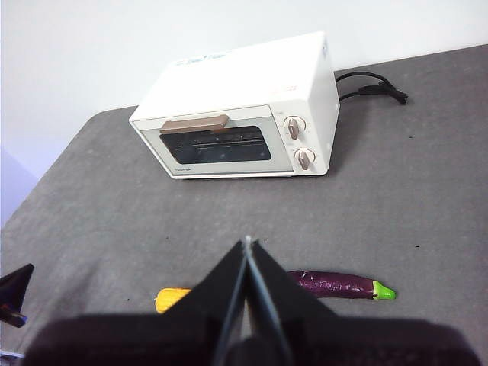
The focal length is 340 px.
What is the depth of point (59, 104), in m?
1.180
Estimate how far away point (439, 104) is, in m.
0.706
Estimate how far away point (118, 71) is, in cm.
103.7
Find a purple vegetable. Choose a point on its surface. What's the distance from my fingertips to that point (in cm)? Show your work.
Where the fingertips would meet: at (249, 248), depth ≈ 13.4 cm
Purple vegetable: at (335, 284), depth ≈ 48.9 cm
Ahead = object depth − fingertip depth = 48.9 − 13.4 = 35.5 cm
Right of the fingertips ≈ 12.2 cm
Down from the fingertips ≈ 12.0 cm
Total distance = √(ahead² + right² + down²) = √(35.5² + 12.2² + 12.0²) = 39.4 cm
